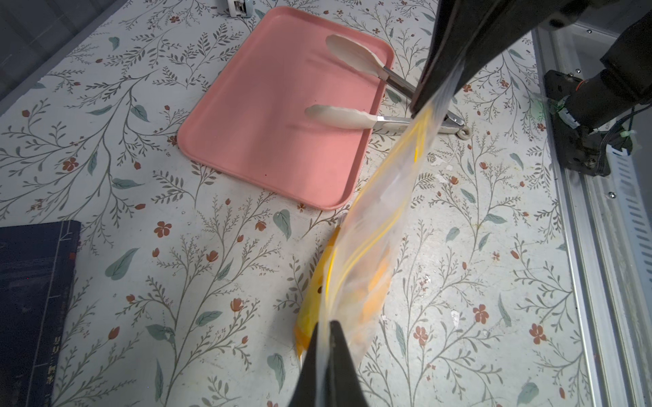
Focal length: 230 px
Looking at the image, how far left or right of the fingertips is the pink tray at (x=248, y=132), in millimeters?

left by 100

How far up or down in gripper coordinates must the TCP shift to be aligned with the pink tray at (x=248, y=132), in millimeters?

up by 32

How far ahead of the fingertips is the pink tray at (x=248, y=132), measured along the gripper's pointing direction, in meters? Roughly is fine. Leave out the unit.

0.24

